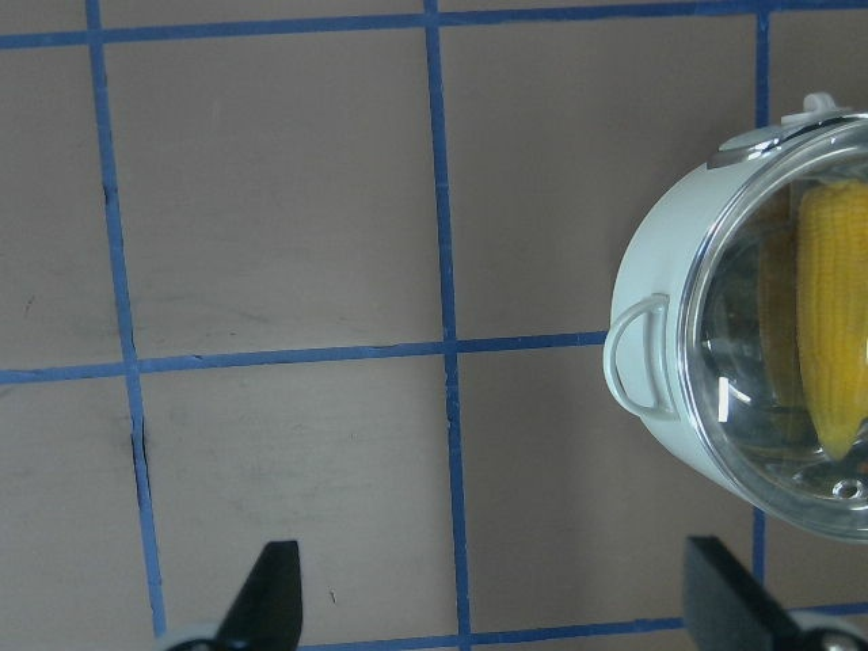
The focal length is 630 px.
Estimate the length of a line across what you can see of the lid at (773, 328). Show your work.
True size: about 20.8 cm
Opposite edges: (773, 147), (773, 513)
Apparent size = 513 - 147 = 366 px
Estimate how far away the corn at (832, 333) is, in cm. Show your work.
True size: about 17.7 cm
Opposite edges: (832, 185), (832, 457)
Apparent size = 457 - 185 = 272 px
Depth = focal length * true size / apparent size = 630 * 17.7 / 272 = 41.0 cm
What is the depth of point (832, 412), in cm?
41.1
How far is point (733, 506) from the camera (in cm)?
49.7
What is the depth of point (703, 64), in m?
0.46
